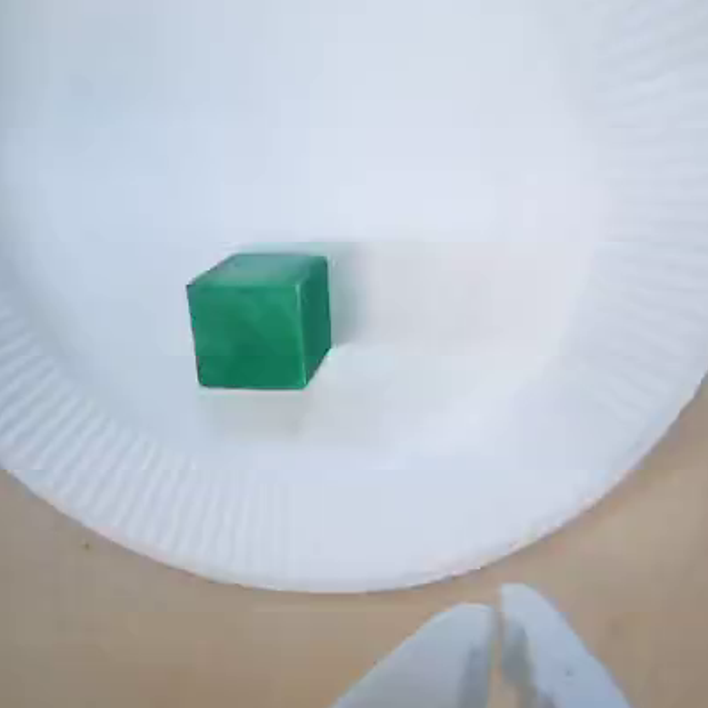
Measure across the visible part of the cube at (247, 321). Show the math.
Actual size ≈ 3.2 cm
Edge pixels: (191, 321), (331, 321)
Apparent size = 331 − 191 = 140 px
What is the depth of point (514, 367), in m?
0.143
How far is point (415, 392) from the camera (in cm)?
14.9
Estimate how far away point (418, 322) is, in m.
0.143
